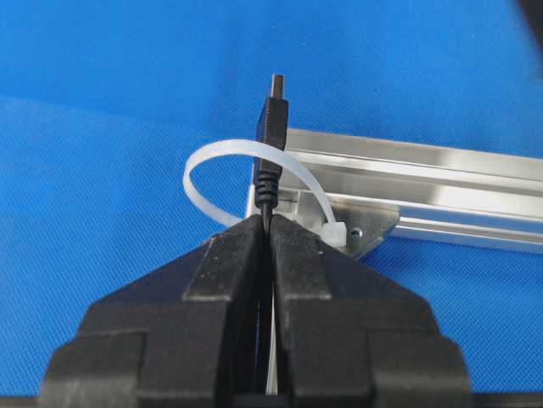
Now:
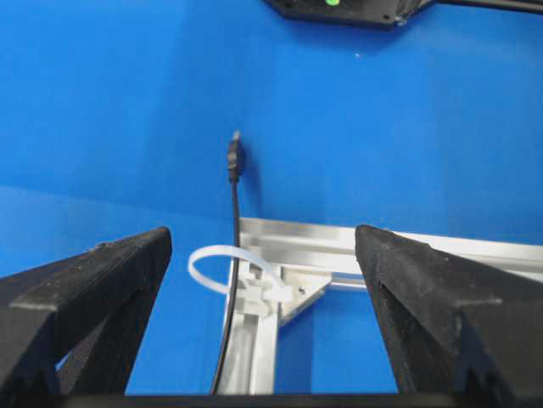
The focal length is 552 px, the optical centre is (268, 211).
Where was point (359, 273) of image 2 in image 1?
[443, 209]
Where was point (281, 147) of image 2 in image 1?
[319, 45]
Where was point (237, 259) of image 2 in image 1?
[260, 181]
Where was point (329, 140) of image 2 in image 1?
[385, 38]
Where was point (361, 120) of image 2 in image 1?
[427, 14]
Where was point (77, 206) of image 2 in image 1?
[31, 113]
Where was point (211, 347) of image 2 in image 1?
hidden
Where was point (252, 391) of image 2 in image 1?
hidden
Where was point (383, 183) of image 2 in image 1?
[462, 96]
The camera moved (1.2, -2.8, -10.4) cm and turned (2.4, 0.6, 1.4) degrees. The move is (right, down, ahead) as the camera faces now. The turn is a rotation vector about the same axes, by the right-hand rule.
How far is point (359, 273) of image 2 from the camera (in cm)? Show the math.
Match in image 1: (443, 209)
Lens distortion: small
Without the rotation = (443, 209) rotated by (-2.4, -0.6, -1.4) degrees = (437, 228)
Shift in x = 437 − 359 = 78 px
Pixels from centre = 437 − 268 = 169 px
Depth = (focal length × move right − pixels from centre × move ahead) / shift = (552 × 1.2 − 169 × (-10.4)) / 78 = (662.4 − (-1757.6)) / 78 = 2420 / 78 = 31.0 cm
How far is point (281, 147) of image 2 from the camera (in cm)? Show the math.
Match in image 1: (319, 45)
Lens distortion: small
Without the rotation = (319, 45) rotated by (-2.4, -0.6, -1.4) degrees = (309, 69)
Shift in y = 69 − 147 = -78 px
Pixels from centre = 69 − 211 = -142 px
Depth = (focal length × move down − pixels from centre × move ahead) / shift = (552 × (-2.8) − (-142) × (-10.4)) / (-78) = (-1545.6 − 1476.8) / (-78) = -3022.4 / (-78) = 38.7 cm
